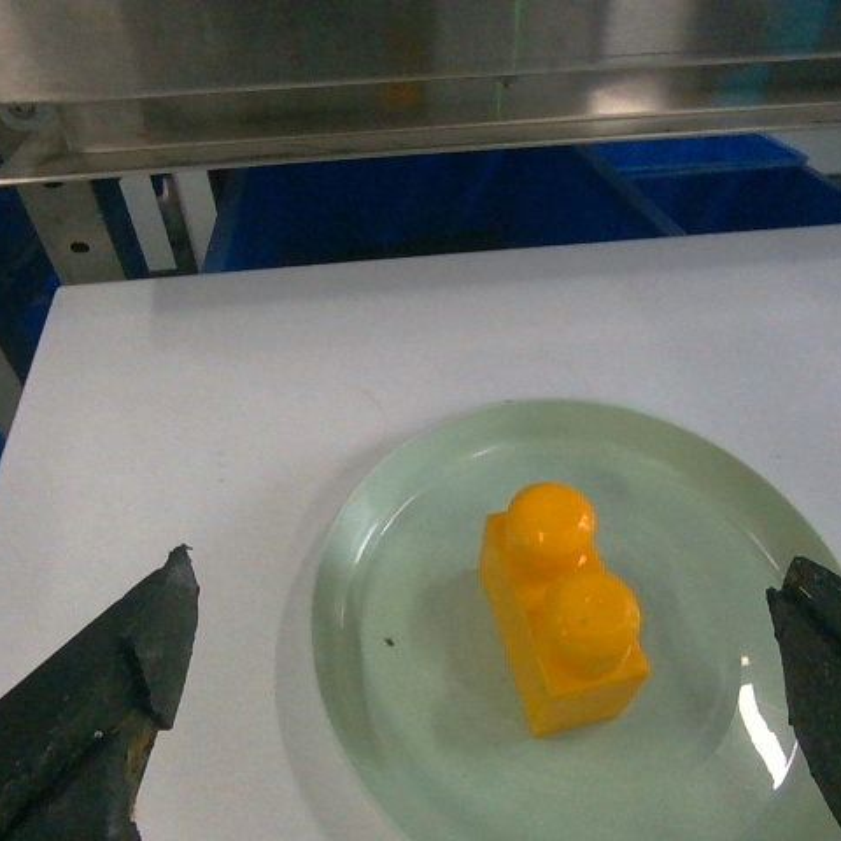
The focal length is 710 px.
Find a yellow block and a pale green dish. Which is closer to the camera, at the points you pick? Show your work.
Yellow block: pixel (568, 617), depth ≈ 19.0 cm
Pale green dish: pixel (701, 763), depth ≈ 21.7 cm
Compare the depths: 19.0 < 21.7
Answer: yellow block
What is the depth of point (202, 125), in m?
0.318
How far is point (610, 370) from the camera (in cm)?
34.2
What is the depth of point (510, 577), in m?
0.213
